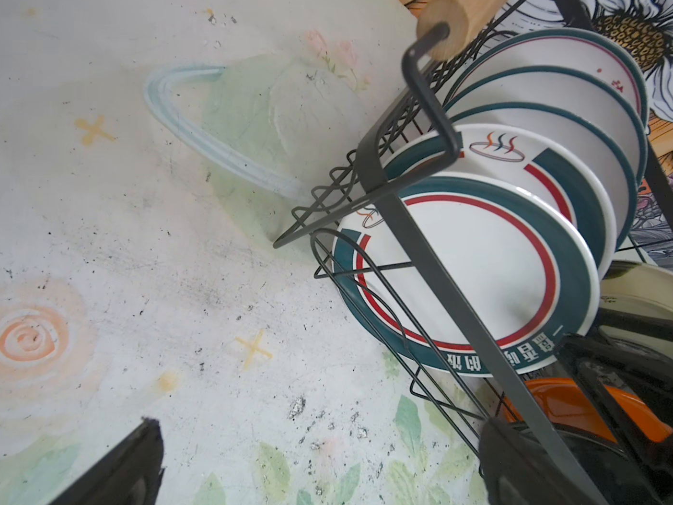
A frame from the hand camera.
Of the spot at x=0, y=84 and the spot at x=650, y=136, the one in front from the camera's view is the spot at x=0, y=84.
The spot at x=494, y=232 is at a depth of 0.215 m.
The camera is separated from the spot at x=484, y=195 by 0.200 m.
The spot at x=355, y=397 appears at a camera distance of 0.293 m.
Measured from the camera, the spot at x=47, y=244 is 0.196 m away.
